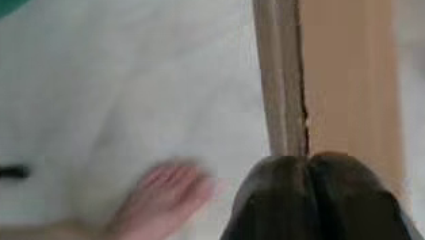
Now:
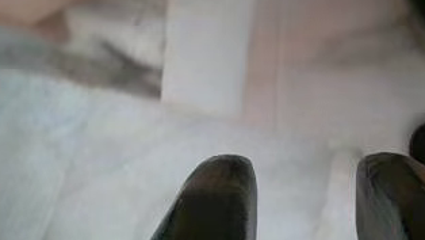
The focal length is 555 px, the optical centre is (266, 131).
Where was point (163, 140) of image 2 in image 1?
[232, 26]
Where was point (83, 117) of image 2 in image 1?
[160, 1]
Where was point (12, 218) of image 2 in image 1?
[83, 93]
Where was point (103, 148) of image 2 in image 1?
[175, 31]
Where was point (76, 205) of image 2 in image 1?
[143, 83]
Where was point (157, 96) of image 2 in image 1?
out of view
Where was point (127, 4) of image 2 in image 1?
out of view
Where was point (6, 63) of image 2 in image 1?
out of view
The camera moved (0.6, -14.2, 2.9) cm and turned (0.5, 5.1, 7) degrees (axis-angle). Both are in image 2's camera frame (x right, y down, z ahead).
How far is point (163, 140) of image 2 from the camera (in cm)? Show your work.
Same point in image 1: (232, 26)
Lens distortion: small
With the camera's turn undone = (232, 26) rotated by (-0.5, -5.1, -7) degrees = (170, 38)
Parallax in y = 38 - 140 = -102 px
Pixels from centre = 38 - 131 = -93 px
Depth = (focal length * move down - pixels from centre * move ahead) / parallax = (555 * (-14.2) - (-93) * 2.9) / (-102) = (-7881 - (-269.7)) / (-102) = -7611.3 / (-102) = 74.6 cm
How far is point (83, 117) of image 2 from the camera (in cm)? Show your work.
Same point in image 1: (160, 1)
Lens distortion: small
With the camera's turn undone = (160, 1) rotated by (-0.5, -5.1, -7) degrees = (93, 20)
Parallax in y = 20 - 117 = -97 px
Pixels from centre = 20 - 131 = -111 px
Depth = (focal length * move down - pixels from centre * move ahead) / parallax = (555 * (-14.2) - (-111) * 2.9) / (-97) = (-7881 - (-321.9)) / (-97) = -7559.1 / (-97) = 77.9 cm
